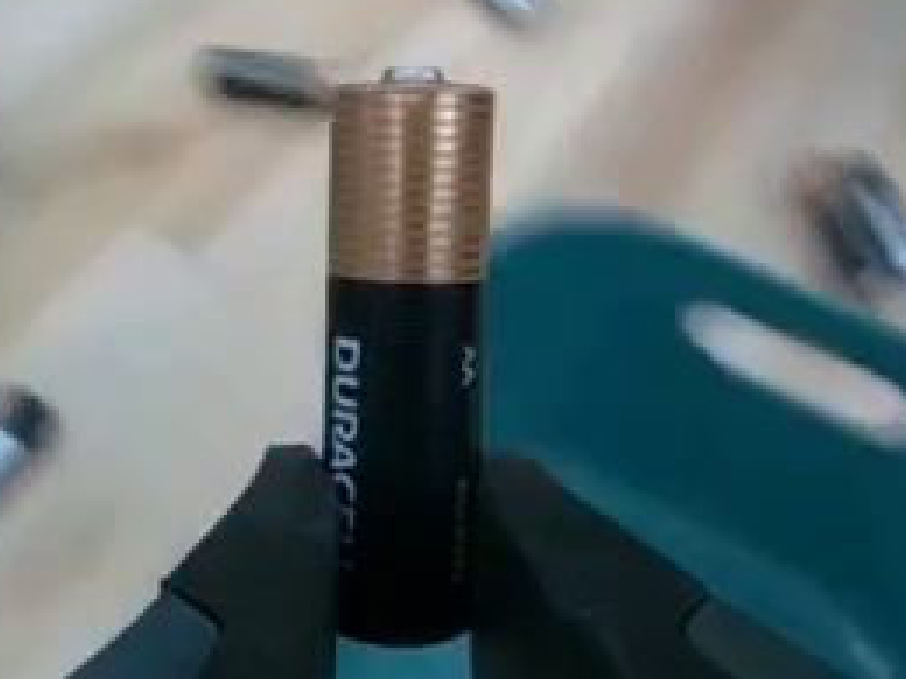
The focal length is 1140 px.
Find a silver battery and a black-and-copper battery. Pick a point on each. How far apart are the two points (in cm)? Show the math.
Silver battery: at (8, 439), depth ≈ 28.0 cm
Black-and-copper battery: at (411, 124), depth ≈ 9.3 cm
Difference in the image plane ≈ 9.3 cm
Depth difference = 28.0 − 9.3 = 18.7 cm
Straight-line distance = √(difference in the image plane² + depth difference²) = √(9.3² + 18.7²) = 20.9 cm
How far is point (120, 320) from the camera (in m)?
0.32
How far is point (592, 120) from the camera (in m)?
0.38
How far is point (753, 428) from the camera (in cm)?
25.8
